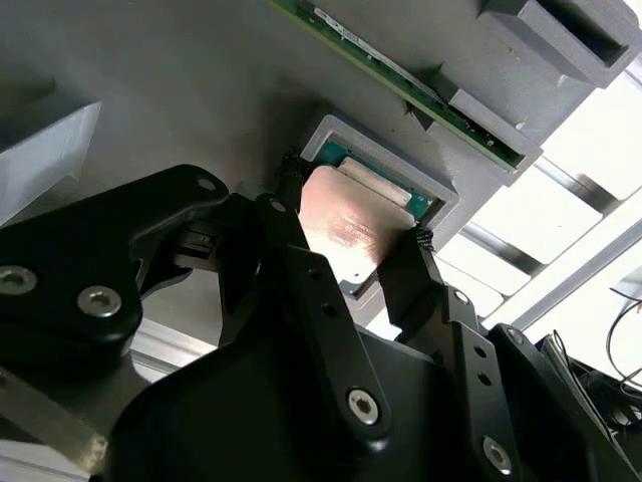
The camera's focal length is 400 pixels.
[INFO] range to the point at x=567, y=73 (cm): 12.2
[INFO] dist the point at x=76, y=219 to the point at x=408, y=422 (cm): 7.3
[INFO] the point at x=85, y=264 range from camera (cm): 6.9
